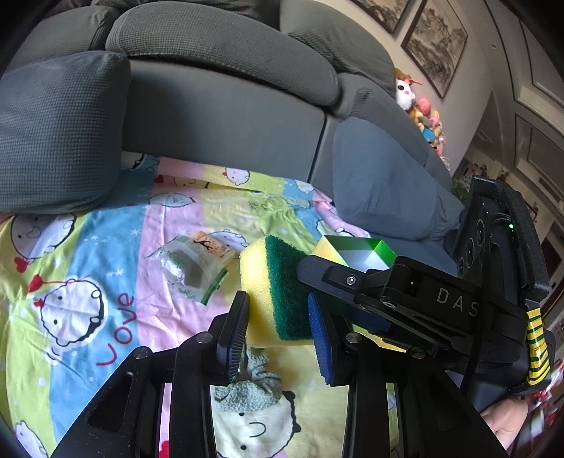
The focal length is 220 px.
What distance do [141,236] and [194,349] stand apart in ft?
1.00

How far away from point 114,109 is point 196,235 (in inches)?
12.02

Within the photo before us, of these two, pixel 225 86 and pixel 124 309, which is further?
pixel 225 86

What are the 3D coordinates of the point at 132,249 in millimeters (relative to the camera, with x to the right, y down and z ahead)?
(-220, 13, 272)

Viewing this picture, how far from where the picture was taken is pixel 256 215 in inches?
18.69

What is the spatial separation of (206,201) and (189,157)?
144mm

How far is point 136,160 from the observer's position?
408 mm

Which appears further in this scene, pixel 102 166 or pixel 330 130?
pixel 330 130

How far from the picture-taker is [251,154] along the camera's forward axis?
56.5 centimetres

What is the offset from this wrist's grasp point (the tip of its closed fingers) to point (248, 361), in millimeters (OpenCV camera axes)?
(-30, 82, 56)

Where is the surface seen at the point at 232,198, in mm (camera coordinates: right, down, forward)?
(-114, -101, 502)

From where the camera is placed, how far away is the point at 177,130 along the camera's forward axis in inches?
17.45

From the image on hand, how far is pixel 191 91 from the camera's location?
41.0cm

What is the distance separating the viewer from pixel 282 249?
129 mm

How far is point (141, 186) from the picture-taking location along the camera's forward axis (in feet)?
1.39

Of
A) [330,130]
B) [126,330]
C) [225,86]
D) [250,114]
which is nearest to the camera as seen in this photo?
[126,330]

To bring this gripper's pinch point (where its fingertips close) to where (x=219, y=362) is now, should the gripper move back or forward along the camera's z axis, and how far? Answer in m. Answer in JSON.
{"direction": "back", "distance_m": 0.064}

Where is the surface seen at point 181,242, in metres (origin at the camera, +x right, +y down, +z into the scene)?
(-0.121, 0.001, 0.248)

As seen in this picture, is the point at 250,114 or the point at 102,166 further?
the point at 250,114

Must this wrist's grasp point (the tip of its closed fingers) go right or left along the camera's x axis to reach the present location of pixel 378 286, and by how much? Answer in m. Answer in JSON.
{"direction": "right", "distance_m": 0.039}

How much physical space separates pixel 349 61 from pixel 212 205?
0.67 m

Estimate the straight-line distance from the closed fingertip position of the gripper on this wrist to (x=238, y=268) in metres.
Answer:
0.21

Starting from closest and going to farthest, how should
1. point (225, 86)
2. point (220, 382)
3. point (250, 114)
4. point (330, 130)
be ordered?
point (220, 382)
point (225, 86)
point (250, 114)
point (330, 130)

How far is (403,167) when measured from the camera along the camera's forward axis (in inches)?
24.74

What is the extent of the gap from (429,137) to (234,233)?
1.32m

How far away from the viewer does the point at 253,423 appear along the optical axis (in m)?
0.15

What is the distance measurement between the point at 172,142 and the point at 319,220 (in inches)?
17.02
